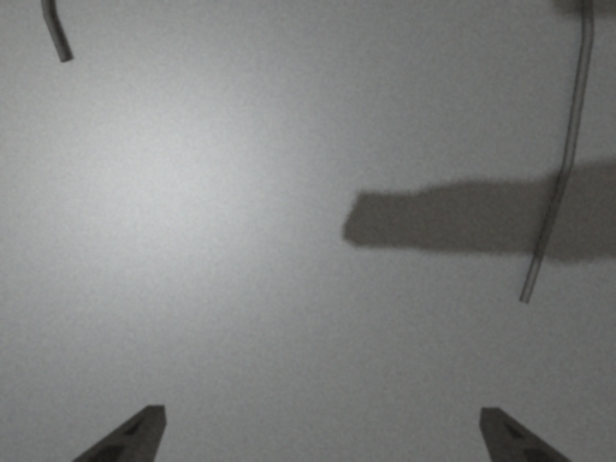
In terms of distance to the camera, which is greater: point (493, 7) or point (373, 391)? Answer in a sentence.
It would be point (373, 391).
Give me the depth of point (332, 256). Use meters. Tell me briefly.
Somewhere near 0.249m.
Guess how far point (390, 0) is from the lens. Use meters. Tell me briefly.
About 0.217m from the camera.
Distance between point (390, 0) and point (332, 256) please
Use meters. Tell me briefly.
Straight line: 0.118m.
